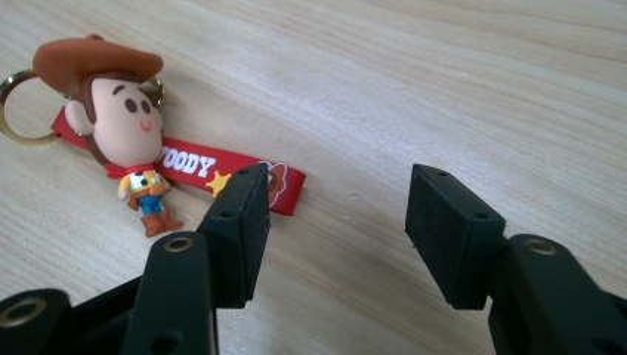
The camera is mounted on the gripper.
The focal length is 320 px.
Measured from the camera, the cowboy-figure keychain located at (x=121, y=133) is 109 millimetres away.
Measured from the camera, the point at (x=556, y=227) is 119 millimetres away.
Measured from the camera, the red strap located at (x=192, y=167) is 124 millimetres away.
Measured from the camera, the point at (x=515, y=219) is 121 millimetres away.
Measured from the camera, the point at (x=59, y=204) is 131 millimetres away.
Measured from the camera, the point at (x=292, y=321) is 115 millimetres away.
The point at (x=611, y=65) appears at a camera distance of 135 millimetres.
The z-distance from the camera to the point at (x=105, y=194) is 131 millimetres.
